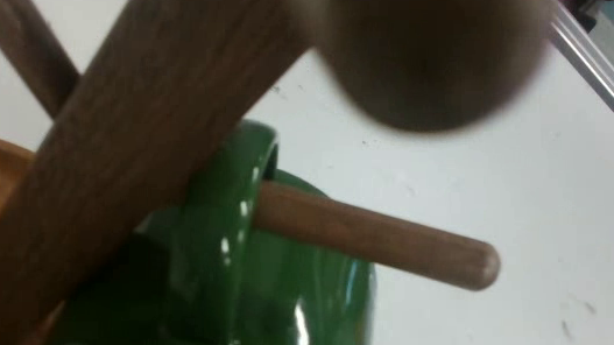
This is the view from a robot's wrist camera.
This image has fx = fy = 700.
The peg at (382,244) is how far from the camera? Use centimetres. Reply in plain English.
Roughly 12.9 centimeters from the viewpoint.

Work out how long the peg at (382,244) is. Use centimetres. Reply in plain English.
close to 4.5 centimeters

